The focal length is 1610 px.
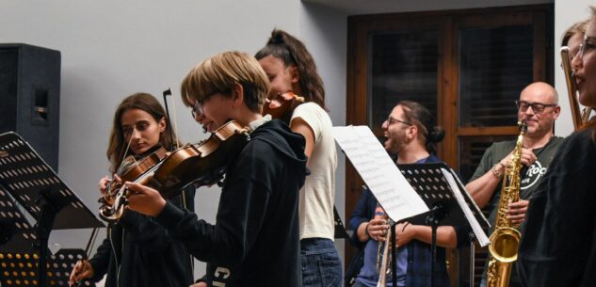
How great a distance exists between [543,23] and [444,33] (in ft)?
2.01

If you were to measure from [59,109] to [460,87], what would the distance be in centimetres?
253

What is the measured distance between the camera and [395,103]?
30.4 feet

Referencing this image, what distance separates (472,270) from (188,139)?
8.84 feet

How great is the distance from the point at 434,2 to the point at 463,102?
582mm

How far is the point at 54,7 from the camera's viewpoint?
32.8 feet

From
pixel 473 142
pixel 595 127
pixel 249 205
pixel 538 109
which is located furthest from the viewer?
pixel 473 142

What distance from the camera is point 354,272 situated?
25.0ft

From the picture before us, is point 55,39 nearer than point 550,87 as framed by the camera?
No

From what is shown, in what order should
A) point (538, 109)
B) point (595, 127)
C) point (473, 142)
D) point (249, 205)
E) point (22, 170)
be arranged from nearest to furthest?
point (595, 127)
point (249, 205)
point (22, 170)
point (538, 109)
point (473, 142)

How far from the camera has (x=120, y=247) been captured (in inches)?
234

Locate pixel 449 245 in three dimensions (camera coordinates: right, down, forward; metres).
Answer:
(0.70, 0.47, 7.46)

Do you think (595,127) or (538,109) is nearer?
(595,127)

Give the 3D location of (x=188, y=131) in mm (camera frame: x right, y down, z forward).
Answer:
(-626, -70, 9227)

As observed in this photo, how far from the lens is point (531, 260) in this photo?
307cm

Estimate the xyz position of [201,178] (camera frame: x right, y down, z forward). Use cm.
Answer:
(-26, 9, 426)

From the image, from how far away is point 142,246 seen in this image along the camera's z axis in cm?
561

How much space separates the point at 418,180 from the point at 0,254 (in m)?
1.70

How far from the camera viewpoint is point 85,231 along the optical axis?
971cm

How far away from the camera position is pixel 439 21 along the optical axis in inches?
359

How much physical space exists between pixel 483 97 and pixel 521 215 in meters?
2.11

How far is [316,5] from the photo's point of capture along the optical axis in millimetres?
9162

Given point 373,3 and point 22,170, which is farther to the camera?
point 373,3
